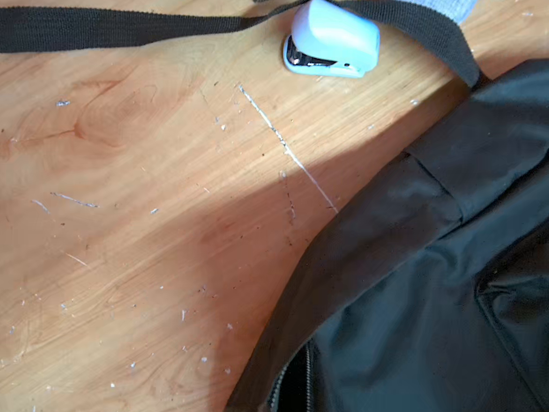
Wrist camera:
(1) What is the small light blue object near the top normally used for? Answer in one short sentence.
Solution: It is a stapler, used to fasten sheets of paper together.
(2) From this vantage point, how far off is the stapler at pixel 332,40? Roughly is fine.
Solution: Close to 0.20 meters.
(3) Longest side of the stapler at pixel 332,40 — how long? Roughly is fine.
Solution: It's about 0.06 meters long.
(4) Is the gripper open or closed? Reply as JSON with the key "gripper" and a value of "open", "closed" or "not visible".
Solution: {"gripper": "not visible"}
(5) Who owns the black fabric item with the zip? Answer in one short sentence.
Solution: I can't tell from the photo who owns it.
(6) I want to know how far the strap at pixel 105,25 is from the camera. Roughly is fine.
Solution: The strap at pixel 105,25 sits about 0.22 meters away.
